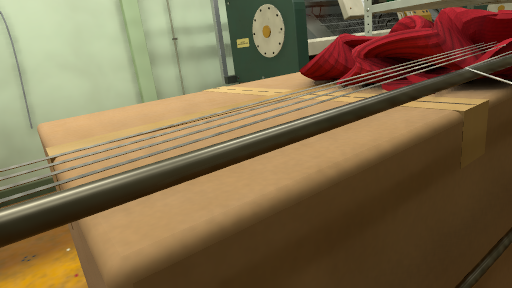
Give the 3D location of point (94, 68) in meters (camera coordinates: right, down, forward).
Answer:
(-1.237, -0.578, 2.502)

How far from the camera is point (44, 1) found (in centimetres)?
225.3

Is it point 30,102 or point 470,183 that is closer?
point 470,183

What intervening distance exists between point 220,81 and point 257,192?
3081 millimetres

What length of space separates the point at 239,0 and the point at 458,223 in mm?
2375

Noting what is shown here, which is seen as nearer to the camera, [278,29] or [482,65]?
[482,65]

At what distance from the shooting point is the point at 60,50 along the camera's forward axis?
2.35 metres

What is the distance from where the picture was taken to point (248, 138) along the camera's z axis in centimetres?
10.2

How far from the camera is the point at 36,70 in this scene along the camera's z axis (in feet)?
7.52

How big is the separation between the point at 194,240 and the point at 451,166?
22.8 centimetres

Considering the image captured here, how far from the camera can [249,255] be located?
0.502 ft

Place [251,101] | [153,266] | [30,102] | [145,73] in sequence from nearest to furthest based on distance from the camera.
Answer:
[153,266] < [251,101] < [30,102] < [145,73]

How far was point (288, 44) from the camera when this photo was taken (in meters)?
2.08

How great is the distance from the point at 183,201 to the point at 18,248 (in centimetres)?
205.0

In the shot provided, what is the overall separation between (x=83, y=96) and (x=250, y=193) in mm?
2698

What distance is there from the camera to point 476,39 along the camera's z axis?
0.38 m

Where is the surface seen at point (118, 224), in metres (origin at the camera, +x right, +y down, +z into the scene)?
(-0.063, 0.037, 0.150)

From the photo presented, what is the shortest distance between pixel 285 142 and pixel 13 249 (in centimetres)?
214.0

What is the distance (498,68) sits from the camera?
0.673 ft

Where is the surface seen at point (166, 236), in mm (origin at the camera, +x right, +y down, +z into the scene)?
(-37, 38, 135)

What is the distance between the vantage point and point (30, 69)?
2.27 meters

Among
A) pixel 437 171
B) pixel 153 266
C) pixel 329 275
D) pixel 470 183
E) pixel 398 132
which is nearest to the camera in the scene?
pixel 153 266
